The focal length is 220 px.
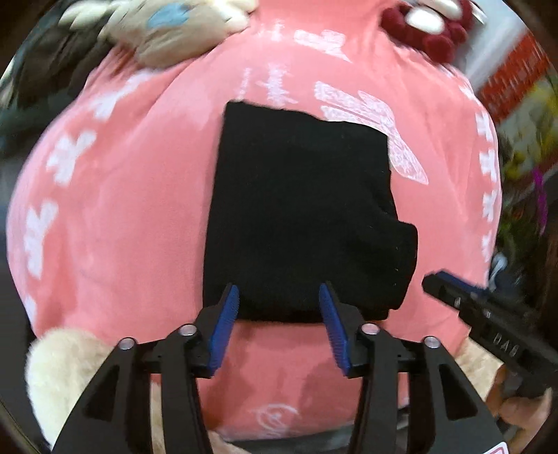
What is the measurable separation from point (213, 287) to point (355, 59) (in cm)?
96.6

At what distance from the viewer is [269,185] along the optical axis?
233 millimetres

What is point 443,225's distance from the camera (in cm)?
31.4

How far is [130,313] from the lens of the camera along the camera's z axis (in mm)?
170

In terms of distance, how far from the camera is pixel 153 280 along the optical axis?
0.616 feet

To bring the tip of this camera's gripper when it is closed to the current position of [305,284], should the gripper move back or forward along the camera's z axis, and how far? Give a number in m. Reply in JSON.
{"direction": "forward", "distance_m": 0.077}

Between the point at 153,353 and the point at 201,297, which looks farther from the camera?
the point at 201,297

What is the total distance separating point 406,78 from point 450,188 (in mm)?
575

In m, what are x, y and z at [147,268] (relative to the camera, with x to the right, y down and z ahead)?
(-0.137, 0.036, 0.191)

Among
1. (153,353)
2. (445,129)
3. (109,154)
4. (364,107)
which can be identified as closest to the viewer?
(153,353)

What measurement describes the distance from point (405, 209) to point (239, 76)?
392mm

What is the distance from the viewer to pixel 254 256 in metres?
0.209

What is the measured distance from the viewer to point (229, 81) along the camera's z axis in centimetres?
32.9

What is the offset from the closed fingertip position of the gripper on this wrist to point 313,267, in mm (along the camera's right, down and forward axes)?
(34, 0, 86)

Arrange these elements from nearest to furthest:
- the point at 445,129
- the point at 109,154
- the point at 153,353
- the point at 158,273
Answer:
the point at 153,353
the point at 158,273
the point at 109,154
the point at 445,129

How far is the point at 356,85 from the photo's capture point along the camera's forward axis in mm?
430

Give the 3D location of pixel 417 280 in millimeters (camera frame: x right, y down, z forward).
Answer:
(199, 69, 261)

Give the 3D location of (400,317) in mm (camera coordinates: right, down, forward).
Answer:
(160, 113, 238)

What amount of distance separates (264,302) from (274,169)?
0.481 feet

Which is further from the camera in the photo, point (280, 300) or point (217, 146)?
point (217, 146)

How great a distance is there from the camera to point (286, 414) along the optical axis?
170mm

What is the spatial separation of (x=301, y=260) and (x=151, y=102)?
39.4 cm

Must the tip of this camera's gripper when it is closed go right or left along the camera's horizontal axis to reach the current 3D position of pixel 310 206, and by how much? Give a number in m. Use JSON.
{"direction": "right", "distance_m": 0.033}

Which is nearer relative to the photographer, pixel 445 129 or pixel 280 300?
pixel 280 300

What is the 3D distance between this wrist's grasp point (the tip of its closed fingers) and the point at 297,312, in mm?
84

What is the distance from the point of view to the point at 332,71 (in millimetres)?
440

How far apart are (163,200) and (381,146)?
34.0 centimetres
